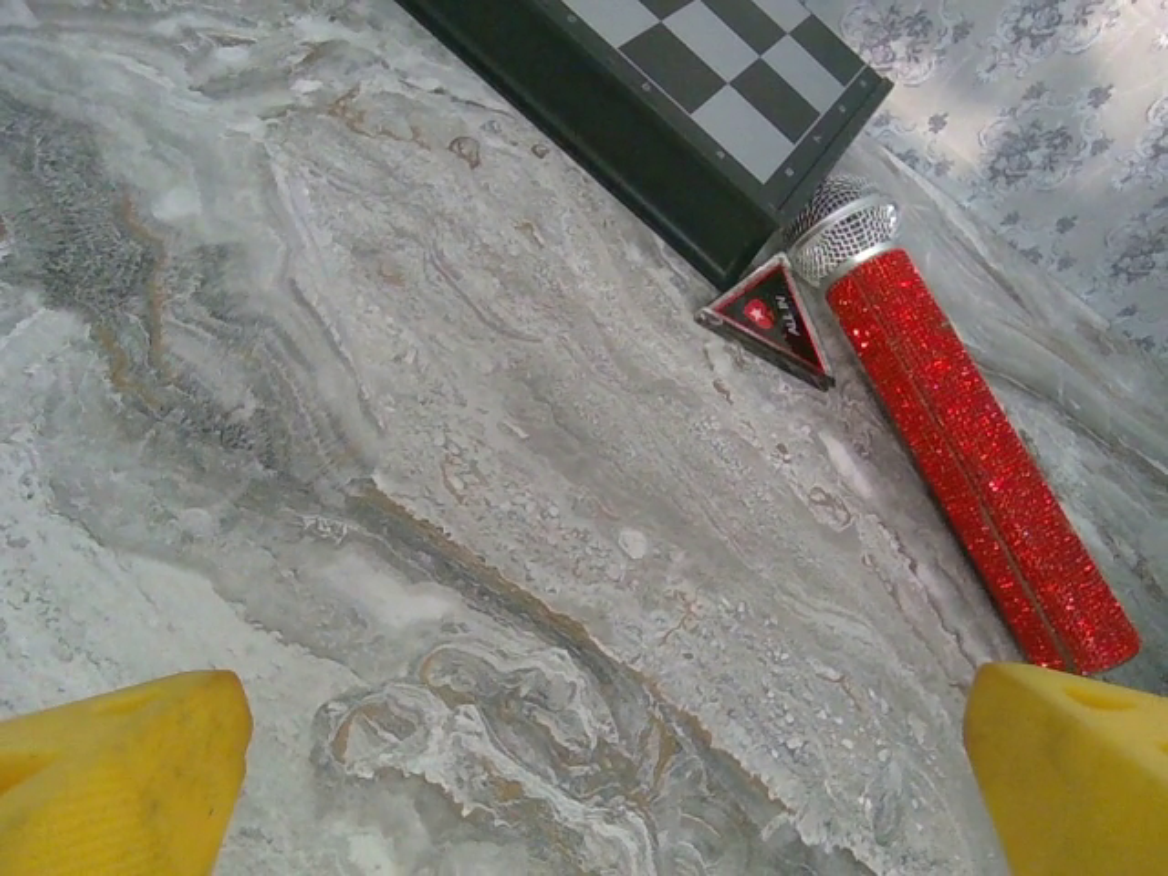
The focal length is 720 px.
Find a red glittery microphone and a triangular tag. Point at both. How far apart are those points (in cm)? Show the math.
Red glittery microphone: pixel (1064, 615), depth ≈ 27.2 cm
Triangular tag: pixel (760, 314), depth ≈ 30.5 cm
Gap across the image ≈ 16.3 cm
Depth gap = 30.5 − 27.2 = 3.3 cm
Straight-line distance = √(gap across the image² + depth gap²) = √(16.3² + 3.3²) = 16.6 cm
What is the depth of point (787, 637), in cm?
24.7
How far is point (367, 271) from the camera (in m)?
0.237
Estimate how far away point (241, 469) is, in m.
0.192
